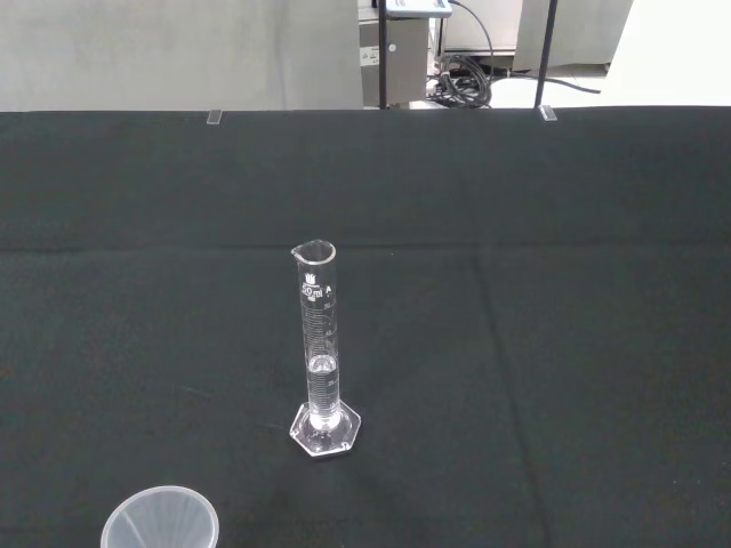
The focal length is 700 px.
Question: Let me know the depth of the spot at pixel (77, 180). Report lengths in cm.
Answer: about 90.3 cm

Question: Find the real distance, not the image one, between the cylinder at (320, 352) and the spot at pixel (96, 281). Report lengths in cm.
Answer: about 34.2 cm

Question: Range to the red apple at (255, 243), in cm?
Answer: red apple not visible

Question: Next, the distance between the spot at pixel (72, 421) and the spot at pixel (653, 198). Report lengths in cm.
Answer: about 70.6 cm

